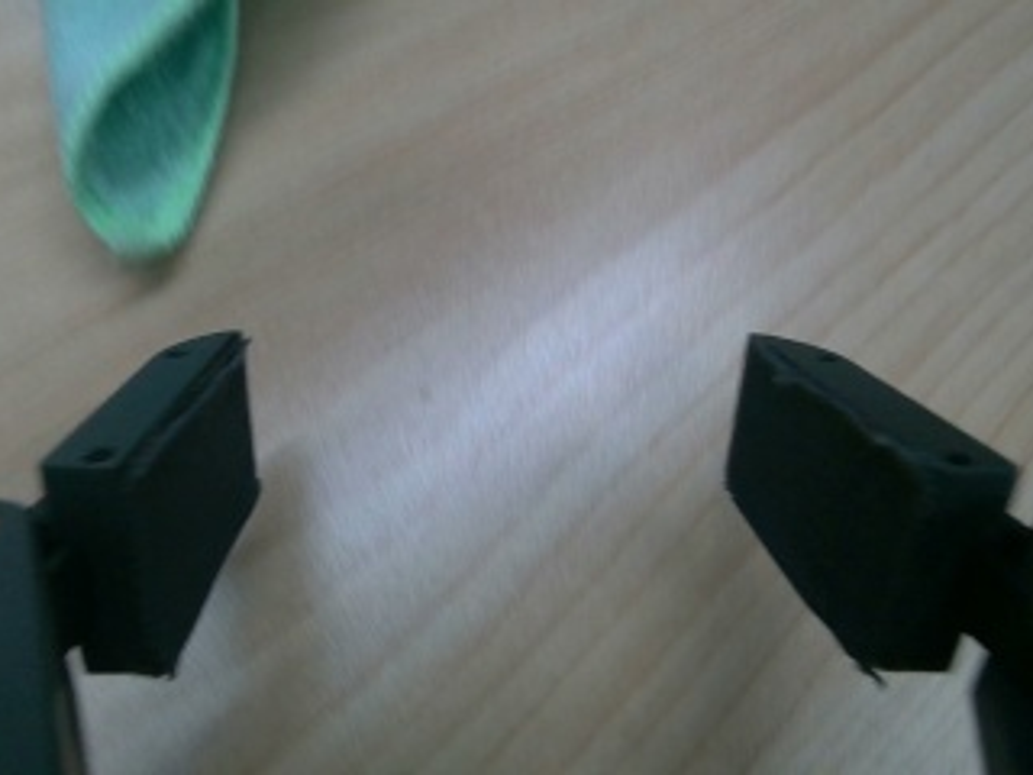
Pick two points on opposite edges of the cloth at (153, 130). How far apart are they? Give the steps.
Actual size ≈ 2.9 cm
Edges: (59, 130), (221, 130)
Size in pixels = 221 − 59 = 162 px
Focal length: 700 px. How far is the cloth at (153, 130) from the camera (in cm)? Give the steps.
Distance = focal length × actual size ÷ size in pixels = 700 × 2.9 ÷ 162 = 12.5 cm
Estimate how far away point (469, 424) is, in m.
0.12
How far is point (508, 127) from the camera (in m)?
0.15
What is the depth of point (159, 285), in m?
0.13
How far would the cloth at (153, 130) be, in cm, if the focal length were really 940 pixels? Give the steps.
Distance = focal length × actual size ÷ size in pixels = 940 × 2.9 ÷ 162 = 16.8 cm
